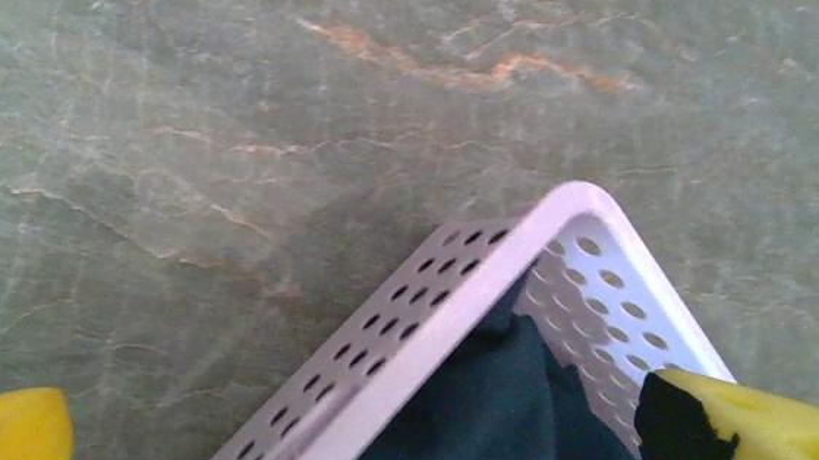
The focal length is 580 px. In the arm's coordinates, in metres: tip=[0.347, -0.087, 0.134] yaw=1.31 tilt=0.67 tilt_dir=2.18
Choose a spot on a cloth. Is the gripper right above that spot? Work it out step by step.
Cloth: pixel (498, 451)
Spot straight below the gripper: (197, 303)
Offset right in the picture ≈ 0.082 m
Offset up in the picture ≈ -0.044 m
Picture right, in the arm's axes = (cos(yaw), sin(yaw)) = (cos(1.31), sin(1.31)) = (0.258, 0.966)
Picture up, in the arm's axes = (-sin(yaw), cos(yaw)) = (-0.966, 0.258)
Move = offset right · picture right + offset up · picture up = 0.082 · (0.258, 0.966) + (-0.044) · (-0.966, 0.258) = (0.064, 0.068) m
Target = tip + move = (0.347, -0.087) + (0.064, 0.068) = (0.411, -0.019) m
Distance to move = √(0.064² + 0.068²) = 0.093 m
Lined up (within 0.02 m)? 0.093 ≥ 0.02, so no
